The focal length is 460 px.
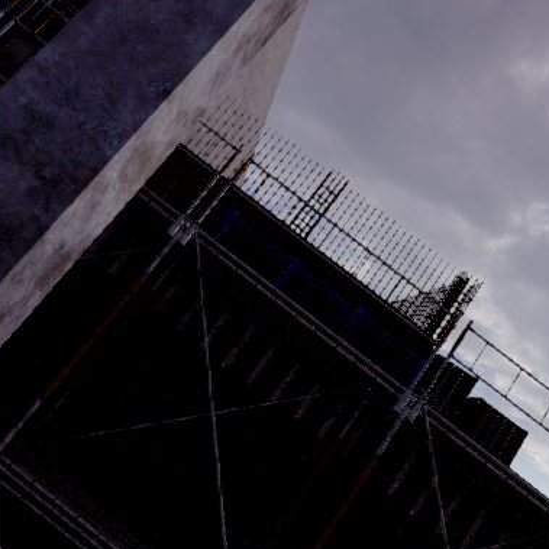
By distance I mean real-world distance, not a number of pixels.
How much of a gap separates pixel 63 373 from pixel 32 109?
450 cm

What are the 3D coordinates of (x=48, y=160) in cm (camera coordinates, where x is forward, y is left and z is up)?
(201, 103, 52)

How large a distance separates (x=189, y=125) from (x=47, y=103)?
873 millimetres

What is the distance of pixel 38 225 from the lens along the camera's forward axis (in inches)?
76.7

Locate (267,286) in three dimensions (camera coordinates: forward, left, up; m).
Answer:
(6.85, 0.14, -0.18)

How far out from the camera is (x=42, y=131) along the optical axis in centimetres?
203

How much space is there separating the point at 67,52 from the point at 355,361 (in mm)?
5403

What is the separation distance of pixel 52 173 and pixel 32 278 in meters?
0.53

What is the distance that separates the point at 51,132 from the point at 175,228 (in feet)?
14.4

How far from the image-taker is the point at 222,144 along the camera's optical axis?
2075cm

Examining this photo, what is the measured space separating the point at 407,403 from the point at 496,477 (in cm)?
243

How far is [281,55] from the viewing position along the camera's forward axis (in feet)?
64.8

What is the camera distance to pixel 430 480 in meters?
8.14

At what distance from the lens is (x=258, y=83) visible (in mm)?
19339

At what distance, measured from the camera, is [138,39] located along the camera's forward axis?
7.28 feet

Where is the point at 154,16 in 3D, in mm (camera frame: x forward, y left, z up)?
(2263, 601, 1264)

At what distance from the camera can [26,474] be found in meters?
5.40

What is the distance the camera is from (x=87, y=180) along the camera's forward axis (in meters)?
2.03
